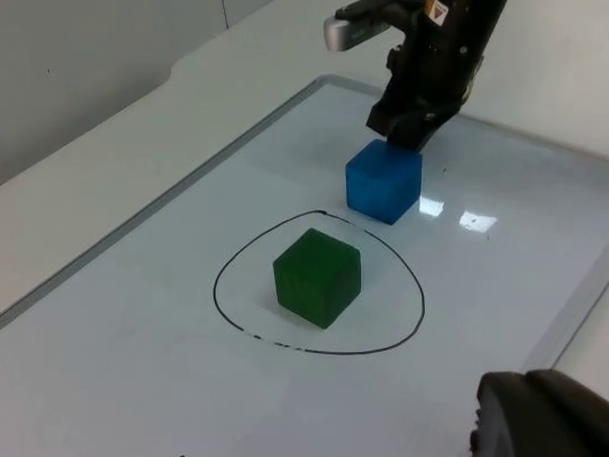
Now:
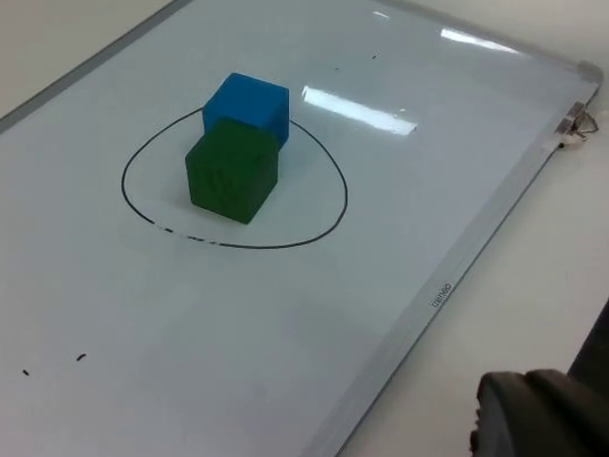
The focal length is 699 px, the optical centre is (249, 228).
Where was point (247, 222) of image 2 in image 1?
[327, 326]
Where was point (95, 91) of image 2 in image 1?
[188, 208]
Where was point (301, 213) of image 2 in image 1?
[380, 319]
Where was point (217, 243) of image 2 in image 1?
[302, 350]
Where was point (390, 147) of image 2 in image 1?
[464, 256]
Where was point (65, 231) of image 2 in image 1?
[163, 337]
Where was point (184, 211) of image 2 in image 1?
[271, 314]
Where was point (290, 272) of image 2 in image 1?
[372, 377]
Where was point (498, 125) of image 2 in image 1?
[570, 234]
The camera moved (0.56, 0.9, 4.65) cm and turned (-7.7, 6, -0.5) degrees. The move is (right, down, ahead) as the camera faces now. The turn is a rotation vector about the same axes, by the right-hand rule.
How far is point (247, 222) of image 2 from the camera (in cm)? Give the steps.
In image 1: (327, 326)
Lens distortion: small
With the camera's turn undone = (327, 326) rotated by (7.7, -6, 0.5) degrees = (253, 231)
Parallax in y = 231 - 222 = 9 px, too small to triangulate
Estimated depth ≈ 50.6 cm
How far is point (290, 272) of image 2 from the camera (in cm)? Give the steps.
In image 1: (372, 377)
Lens distortion: small
With the camera's turn undone = (372, 377) rotated by (7.7, -6, 0.5) degrees = (295, 280)
Parallax in y = 280 - 272 = 8 px, too small to triangulate
Estimated depth ≈ 48.0 cm
